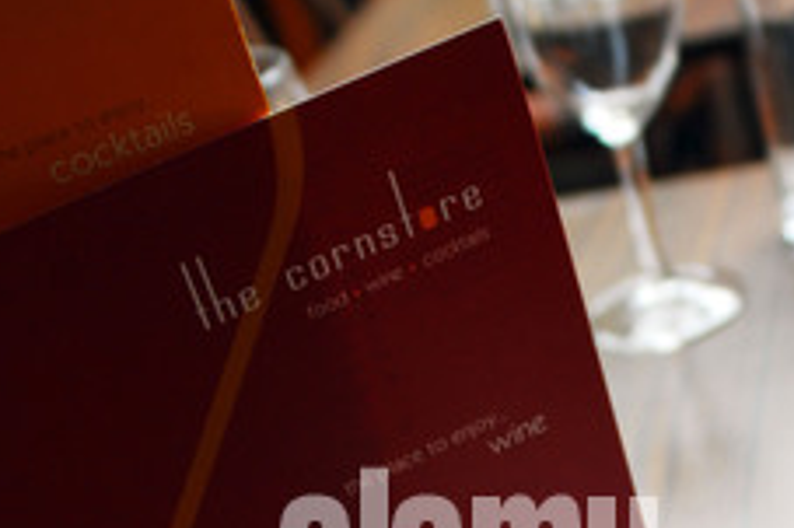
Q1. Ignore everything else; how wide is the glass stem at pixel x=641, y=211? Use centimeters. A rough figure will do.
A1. 1 cm.

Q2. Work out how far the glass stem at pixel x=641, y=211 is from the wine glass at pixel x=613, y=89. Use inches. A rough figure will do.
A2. 2 in.

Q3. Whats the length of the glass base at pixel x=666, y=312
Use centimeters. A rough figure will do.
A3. 6 cm.

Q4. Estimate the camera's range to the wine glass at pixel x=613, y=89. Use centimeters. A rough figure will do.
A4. 101 cm.

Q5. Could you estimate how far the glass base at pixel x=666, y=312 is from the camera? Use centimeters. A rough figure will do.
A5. 102 cm.

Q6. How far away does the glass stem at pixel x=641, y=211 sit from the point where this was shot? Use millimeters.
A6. 1047 mm.

